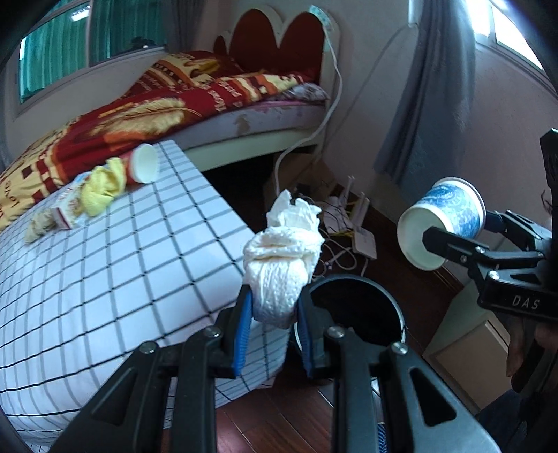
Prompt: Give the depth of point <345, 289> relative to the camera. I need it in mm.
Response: ~464 millimetres

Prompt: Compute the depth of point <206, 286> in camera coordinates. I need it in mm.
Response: ~190 millimetres

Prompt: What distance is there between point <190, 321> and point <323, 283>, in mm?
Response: ~324 millimetres

